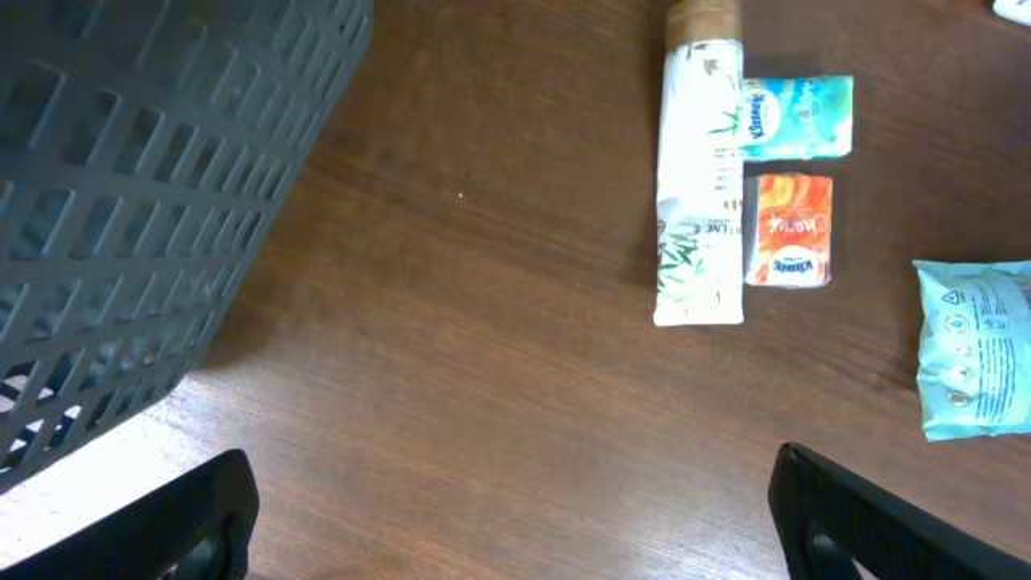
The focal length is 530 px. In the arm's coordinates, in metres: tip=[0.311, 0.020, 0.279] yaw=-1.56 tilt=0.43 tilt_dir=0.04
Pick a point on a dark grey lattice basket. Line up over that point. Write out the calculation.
Dark grey lattice basket: pixel (169, 95)
Spot straight below the gripper: (521, 327)
Offset right in the picture ≈ -0.136 m
Offset up in the picture ≈ 0.104 m
Picture right, in the arm's axes = (cos(yaw), sin(yaw)) = (cos(-1.56), sin(-1.56)) = (0.011, -1.000)
Picture up, in the arm's axes = (-sin(yaw), cos(yaw)) = (1.000, 0.011)
Move = offset right · picture right + offset up · picture up = -0.136 · (0.011, -1.000) + 0.104 · (1.000, 0.011) = (0.103, 0.137) m
Goal = tip + move = (0.311, 0.020) + (0.103, 0.137) = (0.414, 0.157) m
Distance to move = √(0.103² + 0.137²) = 0.171 m
Lined up to begin with (within 0.02 m)? 0.171 ≥ 0.02, so no
